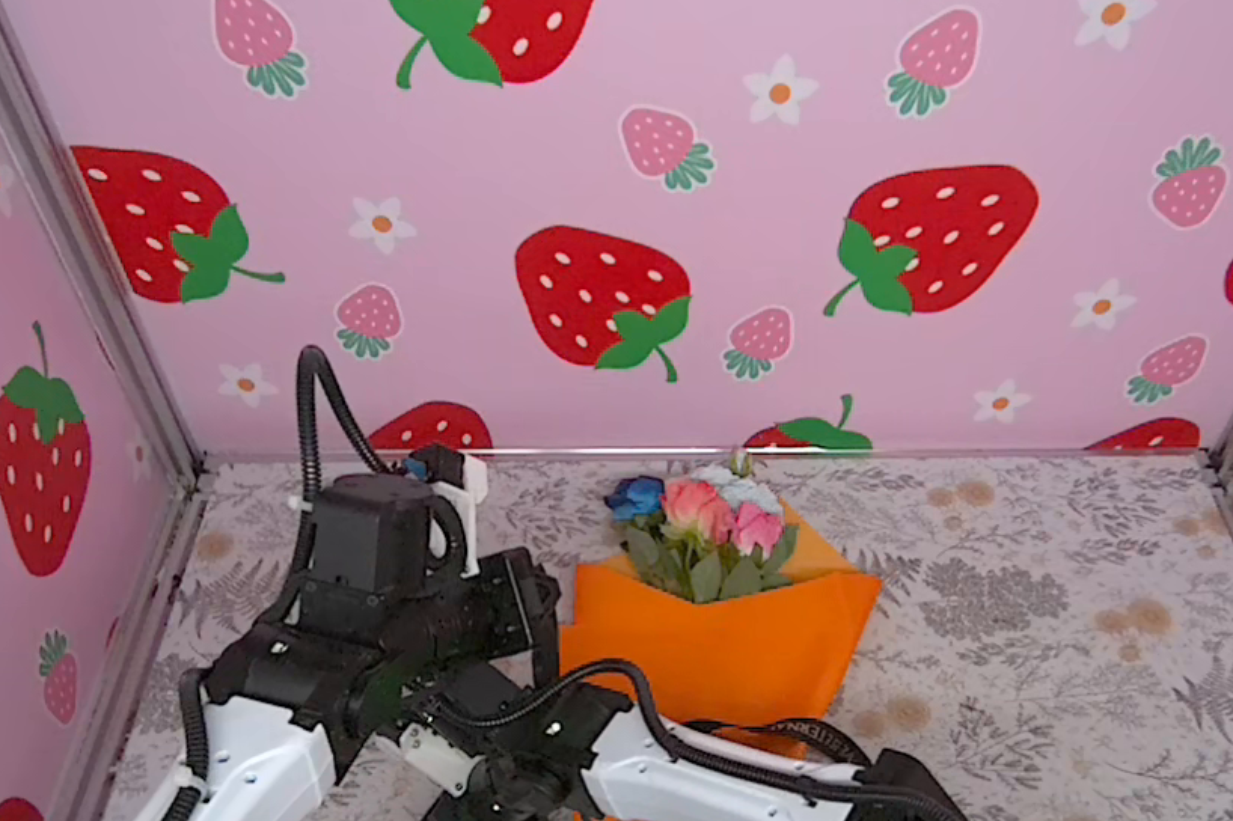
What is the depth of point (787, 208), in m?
1.05
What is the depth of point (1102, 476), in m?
1.24
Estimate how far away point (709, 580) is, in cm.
108.3
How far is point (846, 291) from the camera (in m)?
1.12
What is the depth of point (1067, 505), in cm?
120.9
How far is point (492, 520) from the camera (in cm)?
119.4
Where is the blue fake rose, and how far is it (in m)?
(635, 497), 1.139 m
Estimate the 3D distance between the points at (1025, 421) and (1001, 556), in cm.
19.4
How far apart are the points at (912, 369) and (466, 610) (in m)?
0.69
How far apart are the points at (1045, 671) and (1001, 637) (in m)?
0.05
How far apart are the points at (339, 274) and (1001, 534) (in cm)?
73.8
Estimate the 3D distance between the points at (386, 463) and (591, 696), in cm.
20.5
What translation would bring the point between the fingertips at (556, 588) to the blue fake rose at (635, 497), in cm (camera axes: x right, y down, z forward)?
5.2, -8.6, 33.1
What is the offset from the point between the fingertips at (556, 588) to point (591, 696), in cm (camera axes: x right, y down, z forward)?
2.9, 7.2, -6.4
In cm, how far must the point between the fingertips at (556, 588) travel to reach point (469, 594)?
11.7
